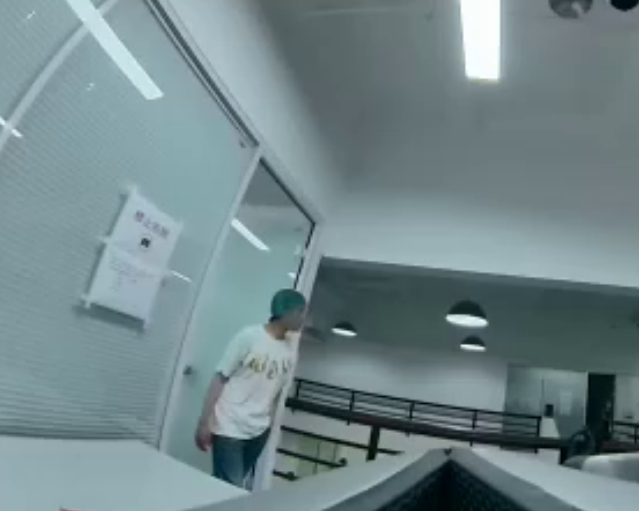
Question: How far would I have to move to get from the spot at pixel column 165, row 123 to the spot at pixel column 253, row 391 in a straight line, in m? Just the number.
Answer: 1.407

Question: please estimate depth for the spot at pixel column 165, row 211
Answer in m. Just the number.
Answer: 1.610

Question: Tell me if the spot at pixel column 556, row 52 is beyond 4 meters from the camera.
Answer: No

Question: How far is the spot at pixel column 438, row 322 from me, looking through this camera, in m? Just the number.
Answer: 4.857

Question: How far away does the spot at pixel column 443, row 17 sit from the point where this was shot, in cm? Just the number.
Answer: 205.4

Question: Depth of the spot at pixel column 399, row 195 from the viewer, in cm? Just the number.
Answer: 285.9

